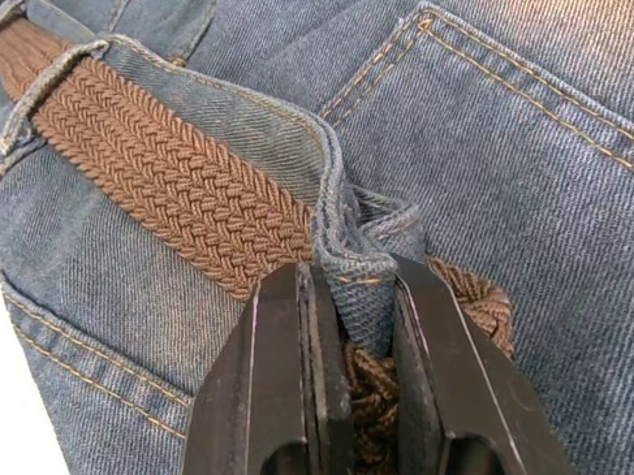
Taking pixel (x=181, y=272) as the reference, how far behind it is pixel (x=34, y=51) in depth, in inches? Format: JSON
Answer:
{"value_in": 3.0}
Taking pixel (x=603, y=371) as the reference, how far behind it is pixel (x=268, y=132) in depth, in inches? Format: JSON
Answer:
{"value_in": 1.1}
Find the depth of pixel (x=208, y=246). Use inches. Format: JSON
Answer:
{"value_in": 4.3}
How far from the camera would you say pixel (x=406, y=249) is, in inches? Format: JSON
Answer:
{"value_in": 3.7}
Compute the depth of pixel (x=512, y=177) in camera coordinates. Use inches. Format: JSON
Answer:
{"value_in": 4.4}
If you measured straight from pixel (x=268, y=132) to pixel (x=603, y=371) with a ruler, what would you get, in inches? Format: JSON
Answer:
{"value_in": 3.3}
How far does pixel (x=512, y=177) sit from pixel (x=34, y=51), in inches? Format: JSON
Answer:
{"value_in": 7.1}
